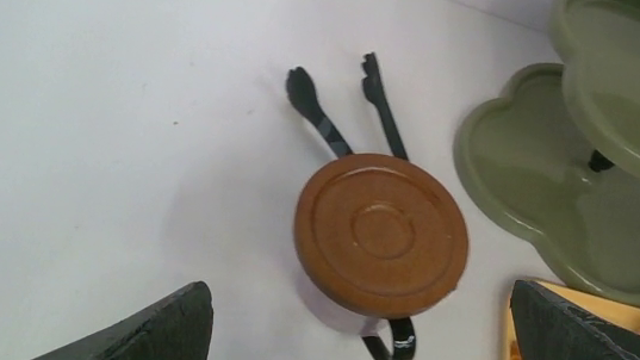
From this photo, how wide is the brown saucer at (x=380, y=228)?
107 mm
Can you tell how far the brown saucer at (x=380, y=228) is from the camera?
314 mm
